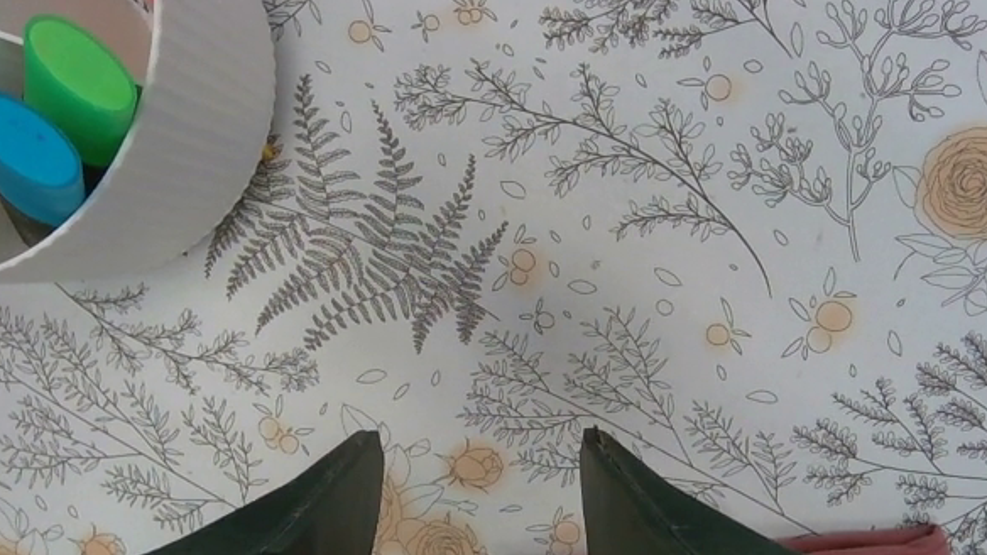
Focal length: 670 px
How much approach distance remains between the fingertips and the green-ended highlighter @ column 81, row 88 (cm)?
6.2 cm.
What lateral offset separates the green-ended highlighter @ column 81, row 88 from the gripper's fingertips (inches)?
3.6 in to the left.
